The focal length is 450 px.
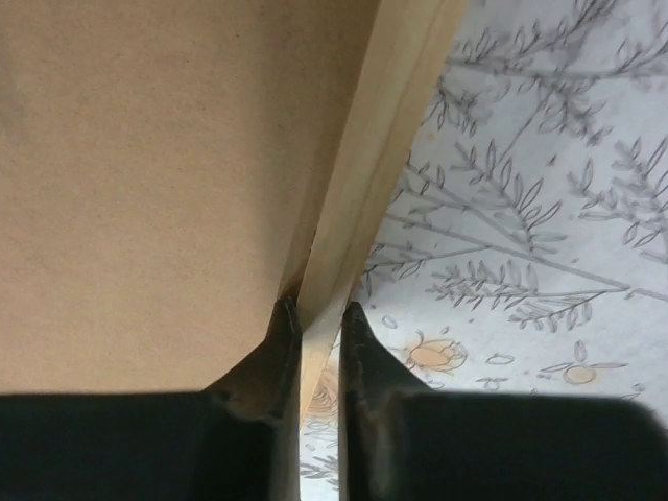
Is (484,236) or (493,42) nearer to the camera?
(493,42)

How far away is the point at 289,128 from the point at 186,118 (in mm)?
28

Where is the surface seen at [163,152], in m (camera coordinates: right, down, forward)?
(-0.047, -0.027, 0.124)

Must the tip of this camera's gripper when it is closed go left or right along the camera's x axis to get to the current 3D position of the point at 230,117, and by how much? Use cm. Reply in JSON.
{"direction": "left", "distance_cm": 2.2}

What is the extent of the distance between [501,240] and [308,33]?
74 millimetres

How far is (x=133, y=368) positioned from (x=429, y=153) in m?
0.158

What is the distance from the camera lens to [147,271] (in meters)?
0.155

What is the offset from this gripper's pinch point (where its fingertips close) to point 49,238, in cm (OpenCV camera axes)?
(-9.7, -2.4, 0.7)

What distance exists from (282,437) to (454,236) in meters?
0.079

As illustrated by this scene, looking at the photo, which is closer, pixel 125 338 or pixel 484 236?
pixel 484 236

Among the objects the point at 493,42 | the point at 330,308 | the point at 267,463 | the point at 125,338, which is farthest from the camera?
the point at 125,338

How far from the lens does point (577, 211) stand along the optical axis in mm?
116

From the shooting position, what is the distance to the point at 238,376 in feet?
0.279

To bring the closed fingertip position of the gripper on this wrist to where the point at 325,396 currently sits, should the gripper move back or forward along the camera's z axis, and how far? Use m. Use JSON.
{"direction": "forward", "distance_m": 0.038}

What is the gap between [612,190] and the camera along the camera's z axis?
11.1cm

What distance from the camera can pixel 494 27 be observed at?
0.095 m

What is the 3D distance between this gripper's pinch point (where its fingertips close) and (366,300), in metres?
0.015

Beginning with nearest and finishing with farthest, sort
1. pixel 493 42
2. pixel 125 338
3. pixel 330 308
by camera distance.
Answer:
pixel 493 42 → pixel 330 308 → pixel 125 338

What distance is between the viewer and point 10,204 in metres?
0.150

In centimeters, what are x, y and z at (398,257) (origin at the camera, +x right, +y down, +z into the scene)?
(1.9, 0.2, 13.6)

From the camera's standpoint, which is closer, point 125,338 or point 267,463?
point 267,463

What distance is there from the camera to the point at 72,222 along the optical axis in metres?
0.149

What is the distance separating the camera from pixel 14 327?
197 mm

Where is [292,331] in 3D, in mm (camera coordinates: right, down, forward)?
(-10, 20, 113)

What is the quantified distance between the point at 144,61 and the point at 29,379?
0.634ft

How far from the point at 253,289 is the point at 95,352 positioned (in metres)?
0.095

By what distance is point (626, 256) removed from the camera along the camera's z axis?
0.120 m
